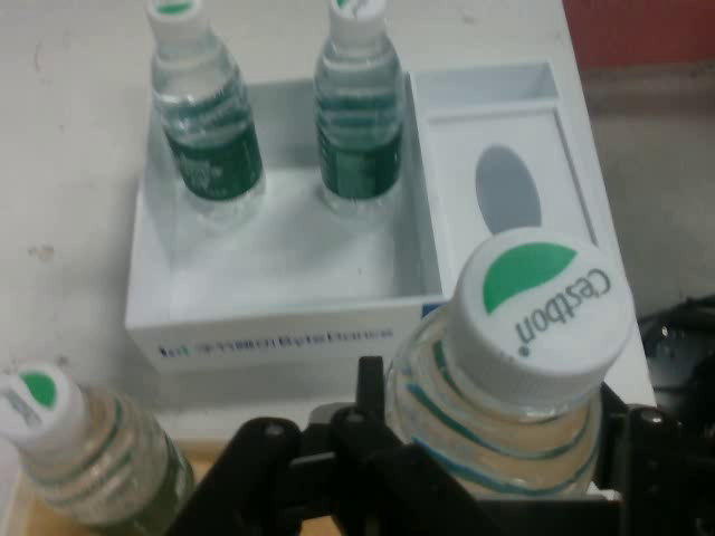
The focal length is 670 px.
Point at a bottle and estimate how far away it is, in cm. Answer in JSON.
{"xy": [97, 458], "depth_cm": 29.7}
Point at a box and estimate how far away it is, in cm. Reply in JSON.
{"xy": [294, 285], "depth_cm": 49.2}
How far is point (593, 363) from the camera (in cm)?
12.3
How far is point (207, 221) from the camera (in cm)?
51.8
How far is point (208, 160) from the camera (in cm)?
45.0
